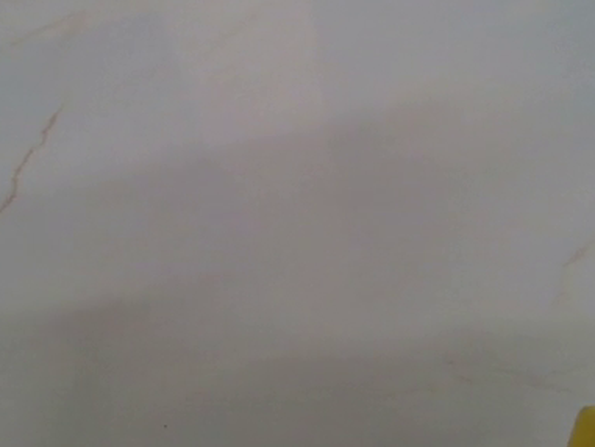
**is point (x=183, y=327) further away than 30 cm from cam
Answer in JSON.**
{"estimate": false}

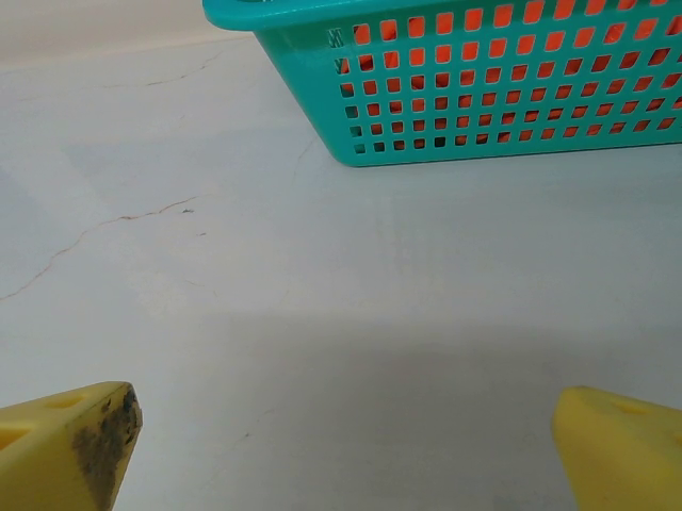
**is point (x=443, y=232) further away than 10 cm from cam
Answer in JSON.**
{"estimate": true}

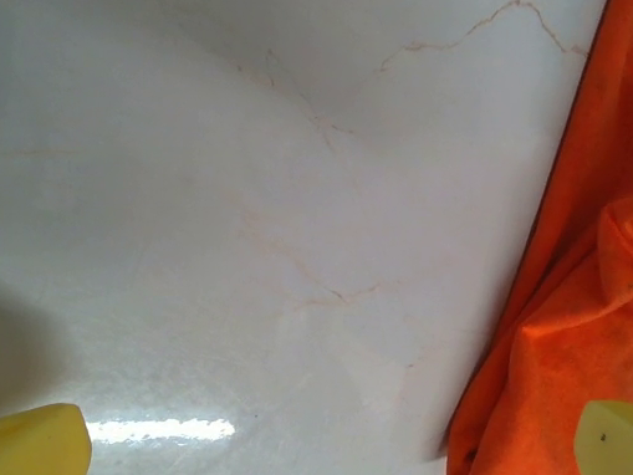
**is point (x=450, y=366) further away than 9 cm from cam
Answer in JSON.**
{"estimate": true}

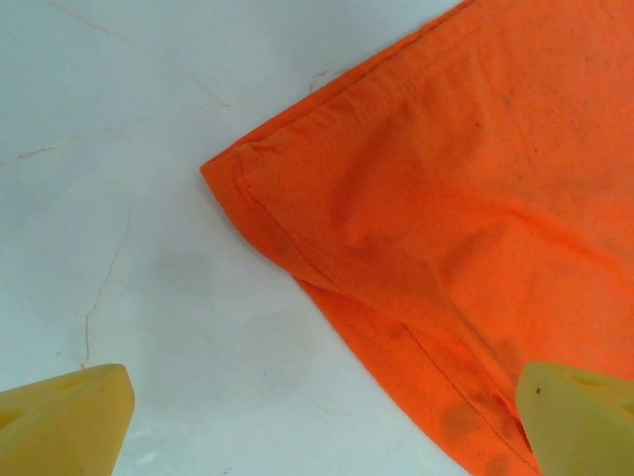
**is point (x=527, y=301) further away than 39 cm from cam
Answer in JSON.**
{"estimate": false}

